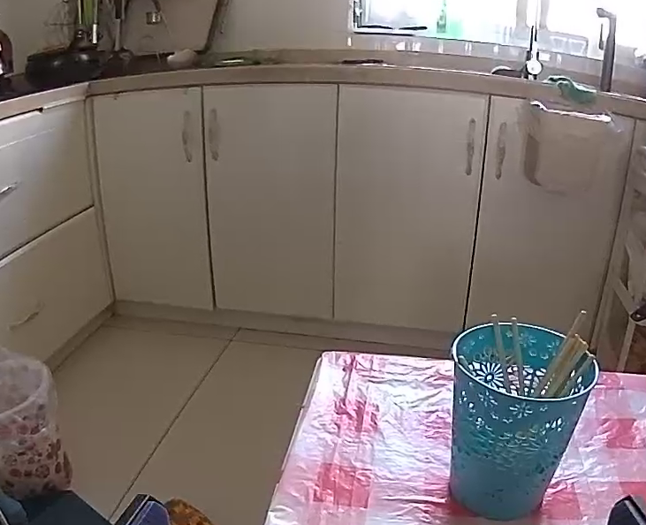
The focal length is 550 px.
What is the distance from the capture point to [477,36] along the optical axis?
1.719 m

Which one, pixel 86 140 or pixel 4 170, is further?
pixel 86 140

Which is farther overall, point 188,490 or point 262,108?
point 262,108

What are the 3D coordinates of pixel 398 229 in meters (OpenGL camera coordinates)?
(0.197, 0.089, -1.433)

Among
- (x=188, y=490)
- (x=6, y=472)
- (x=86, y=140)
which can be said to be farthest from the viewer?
(x=86, y=140)

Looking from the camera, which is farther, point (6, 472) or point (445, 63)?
point (445, 63)

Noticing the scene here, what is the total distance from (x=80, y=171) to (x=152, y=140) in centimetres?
24.5

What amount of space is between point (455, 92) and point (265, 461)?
982mm

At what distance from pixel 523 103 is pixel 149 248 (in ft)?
3.728

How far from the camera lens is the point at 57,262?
142.0cm

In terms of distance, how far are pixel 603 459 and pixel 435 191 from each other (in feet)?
3.040

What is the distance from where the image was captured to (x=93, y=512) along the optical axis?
969 mm

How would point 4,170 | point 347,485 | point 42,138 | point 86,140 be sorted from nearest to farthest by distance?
point 347,485 < point 4,170 < point 42,138 < point 86,140

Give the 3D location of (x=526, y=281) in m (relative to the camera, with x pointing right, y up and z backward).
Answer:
(0.545, -0.042, -1.396)

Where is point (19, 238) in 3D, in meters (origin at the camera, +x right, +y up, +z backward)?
(-0.795, 0.090, -1.268)

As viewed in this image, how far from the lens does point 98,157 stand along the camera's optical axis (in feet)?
5.036

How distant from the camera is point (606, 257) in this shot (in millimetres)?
1313

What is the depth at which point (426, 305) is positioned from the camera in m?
1.495

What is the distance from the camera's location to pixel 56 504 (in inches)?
38.48

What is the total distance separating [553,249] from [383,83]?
0.613m

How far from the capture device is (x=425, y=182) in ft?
4.488

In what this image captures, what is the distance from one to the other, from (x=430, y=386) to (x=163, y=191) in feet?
3.667

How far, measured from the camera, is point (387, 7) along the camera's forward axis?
5.771ft
